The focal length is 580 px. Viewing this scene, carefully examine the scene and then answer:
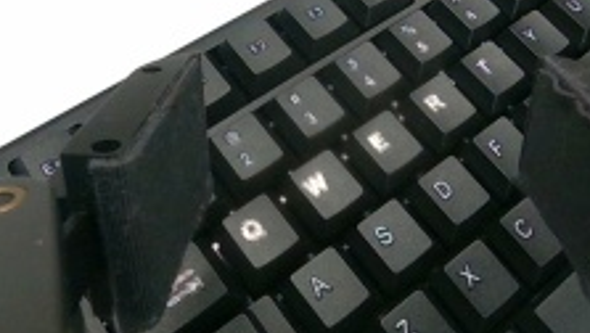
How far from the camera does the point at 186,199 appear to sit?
9.7cm

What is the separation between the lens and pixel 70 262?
0.072 metres

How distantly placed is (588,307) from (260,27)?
0.345 ft

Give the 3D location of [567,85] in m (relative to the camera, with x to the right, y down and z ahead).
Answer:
(0.044, -0.013, 0.090)

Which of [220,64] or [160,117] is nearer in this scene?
[160,117]

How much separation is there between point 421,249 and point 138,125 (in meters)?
0.073

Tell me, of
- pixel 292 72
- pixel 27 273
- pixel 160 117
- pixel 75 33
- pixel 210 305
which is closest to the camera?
pixel 27 273

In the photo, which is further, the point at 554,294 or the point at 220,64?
the point at 220,64

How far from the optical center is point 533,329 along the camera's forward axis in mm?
124

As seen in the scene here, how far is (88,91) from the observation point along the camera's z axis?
0.165m

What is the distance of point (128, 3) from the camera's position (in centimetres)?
18.0

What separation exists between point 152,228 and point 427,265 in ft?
0.232

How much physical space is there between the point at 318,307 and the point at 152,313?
0.046 m

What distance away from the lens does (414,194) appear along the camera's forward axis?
136 mm

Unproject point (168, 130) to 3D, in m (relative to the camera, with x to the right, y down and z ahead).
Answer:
(-0.019, -0.005, 0.089)

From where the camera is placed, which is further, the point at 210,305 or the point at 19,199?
the point at 210,305

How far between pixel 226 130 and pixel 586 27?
0.105m

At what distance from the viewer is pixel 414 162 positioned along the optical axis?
13.9 cm

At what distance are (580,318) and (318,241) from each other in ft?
0.200

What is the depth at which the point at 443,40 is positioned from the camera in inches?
5.99

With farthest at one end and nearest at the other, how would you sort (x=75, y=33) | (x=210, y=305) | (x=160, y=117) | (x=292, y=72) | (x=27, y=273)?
(x=75, y=33) → (x=292, y=72) → (x=210, y=305) → (x=160, y=117) → (x=27, y=273)

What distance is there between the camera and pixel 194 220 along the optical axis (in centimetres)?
10.1

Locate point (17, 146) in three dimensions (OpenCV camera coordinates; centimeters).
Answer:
(-6.5, -0.5, 13.8)
